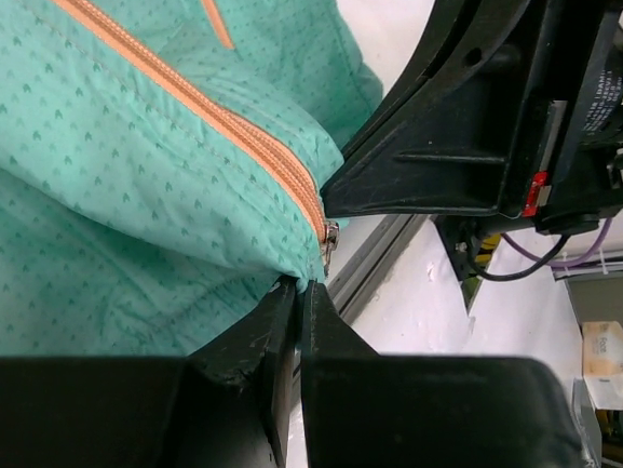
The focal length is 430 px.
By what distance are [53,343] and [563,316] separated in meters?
0.818

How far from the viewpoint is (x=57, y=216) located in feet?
0.481

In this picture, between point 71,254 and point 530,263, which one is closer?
point 71,254

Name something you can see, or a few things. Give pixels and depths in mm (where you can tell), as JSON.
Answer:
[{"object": "metal slider", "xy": [328, 240], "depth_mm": 161}, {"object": "teal hem", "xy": [243, 272]}]

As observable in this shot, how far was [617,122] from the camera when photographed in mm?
198

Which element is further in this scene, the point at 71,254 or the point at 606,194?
the point at 606,194

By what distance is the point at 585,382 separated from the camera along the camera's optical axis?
77.1 centimetres

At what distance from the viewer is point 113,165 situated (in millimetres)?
130

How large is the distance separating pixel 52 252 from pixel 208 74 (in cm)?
8.7

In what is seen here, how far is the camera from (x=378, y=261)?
337mm

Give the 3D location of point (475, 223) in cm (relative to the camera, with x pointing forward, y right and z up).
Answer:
(46.3, 18.0, 1.2)

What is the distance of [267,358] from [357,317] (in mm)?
225

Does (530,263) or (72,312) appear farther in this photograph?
(530,263)

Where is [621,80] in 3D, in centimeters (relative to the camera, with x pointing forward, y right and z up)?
(18.3, 13.5, 6.7)

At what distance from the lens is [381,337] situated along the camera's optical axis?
0.313 metres

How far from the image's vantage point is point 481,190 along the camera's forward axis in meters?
0.185

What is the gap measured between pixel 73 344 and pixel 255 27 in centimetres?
20.7

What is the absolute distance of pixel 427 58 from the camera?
17.6 cm
